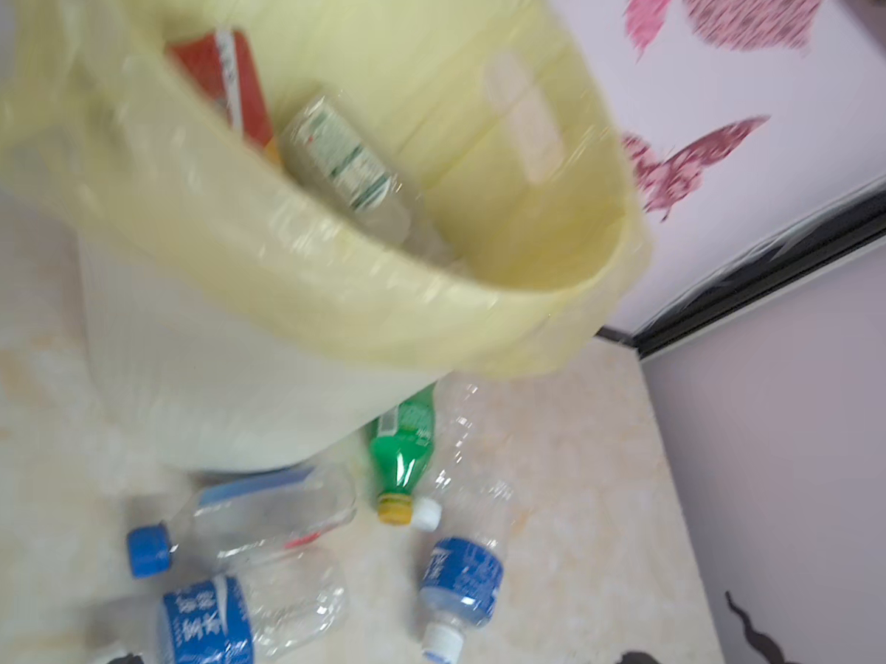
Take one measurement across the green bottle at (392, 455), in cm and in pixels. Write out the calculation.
Actual size ≈ 5.3 cm
Edges: (372, 455), (431, 455)
Apparent size = 431 - 372 = 59 px
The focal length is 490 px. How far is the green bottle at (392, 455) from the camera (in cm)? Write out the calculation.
Depth = focal length × actual size / apparent size = 490 × 5.3 / 59 = 44.0 cm
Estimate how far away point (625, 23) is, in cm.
41.9
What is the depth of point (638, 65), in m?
0.45
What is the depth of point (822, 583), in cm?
60.9
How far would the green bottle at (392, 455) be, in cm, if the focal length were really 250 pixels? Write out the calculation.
Depth = focal length × actual size / apparent size = 250 × 5.3 / 59 = 22.5 cm
